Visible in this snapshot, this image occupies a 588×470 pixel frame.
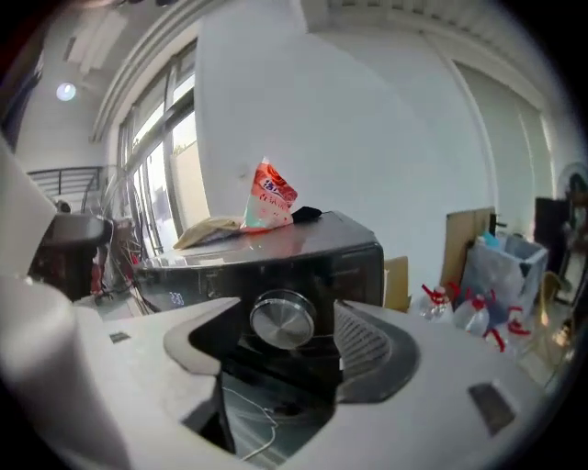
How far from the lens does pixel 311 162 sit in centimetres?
78.4

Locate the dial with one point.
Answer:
(282,320)

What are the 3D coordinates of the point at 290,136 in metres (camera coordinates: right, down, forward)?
(0.014, -0.624, 0.772)

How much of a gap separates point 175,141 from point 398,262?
275.4cm

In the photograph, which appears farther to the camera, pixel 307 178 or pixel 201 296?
pixel 307 178

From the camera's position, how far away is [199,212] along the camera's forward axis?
148.5 centimetres

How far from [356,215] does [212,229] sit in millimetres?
763

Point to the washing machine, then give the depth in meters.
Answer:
(317, 243), 0.156 meters

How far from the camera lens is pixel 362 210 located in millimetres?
773

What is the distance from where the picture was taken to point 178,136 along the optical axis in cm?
136.3

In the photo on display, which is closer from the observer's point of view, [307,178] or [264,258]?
[264,258]

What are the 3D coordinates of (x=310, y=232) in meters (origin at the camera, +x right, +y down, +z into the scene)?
(0.033, -0.003, 0.200)

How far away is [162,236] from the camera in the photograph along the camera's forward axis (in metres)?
1.833

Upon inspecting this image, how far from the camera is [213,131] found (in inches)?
34.65

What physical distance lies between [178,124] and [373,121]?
2331 mm

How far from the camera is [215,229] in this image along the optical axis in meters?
0.407

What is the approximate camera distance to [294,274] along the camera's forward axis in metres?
0.133

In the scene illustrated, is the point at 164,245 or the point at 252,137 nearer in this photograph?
the point at 252,137

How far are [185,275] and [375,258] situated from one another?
23.5 centimetres
